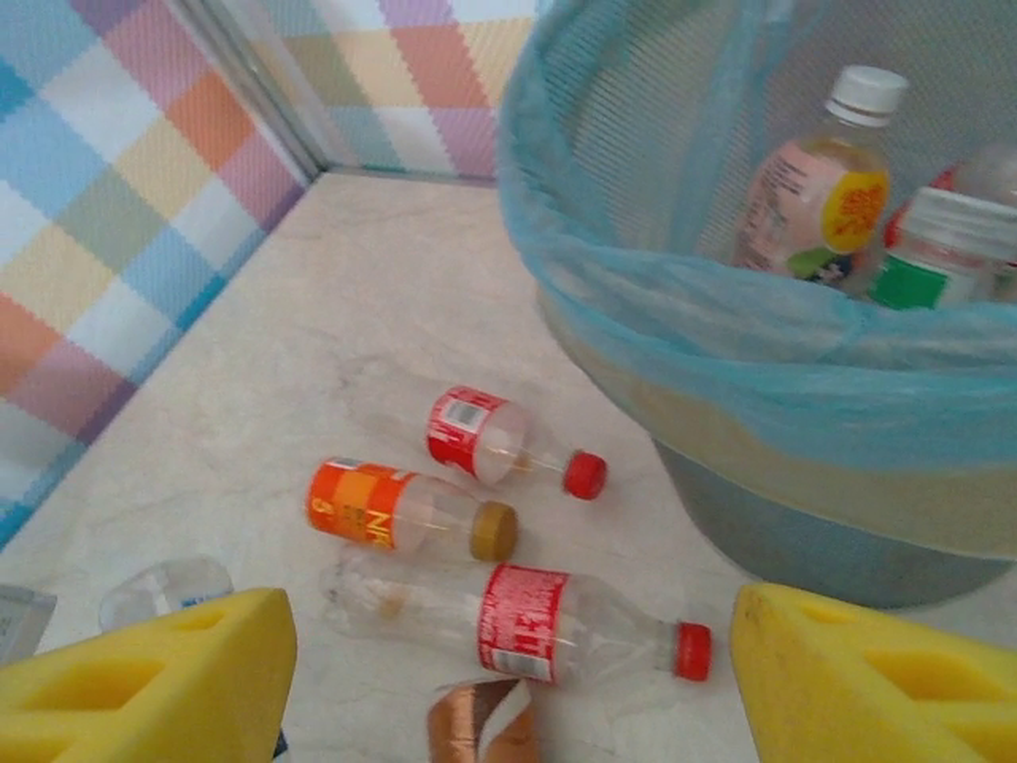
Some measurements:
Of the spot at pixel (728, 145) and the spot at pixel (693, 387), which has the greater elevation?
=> the spot at pixel (693, 387)
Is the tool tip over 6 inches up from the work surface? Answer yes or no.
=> yes
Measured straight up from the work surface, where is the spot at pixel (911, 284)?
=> 6.7 inches
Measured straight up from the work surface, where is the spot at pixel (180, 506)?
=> 0.0 inches
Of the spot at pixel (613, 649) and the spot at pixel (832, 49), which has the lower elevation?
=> the spot at pixel (613, 649)
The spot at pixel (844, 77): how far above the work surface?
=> 7.9 inches
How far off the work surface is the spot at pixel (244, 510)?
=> 0.0 inches
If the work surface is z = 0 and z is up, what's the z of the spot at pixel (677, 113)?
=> 8.5 inches
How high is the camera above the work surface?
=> 15.9 inches
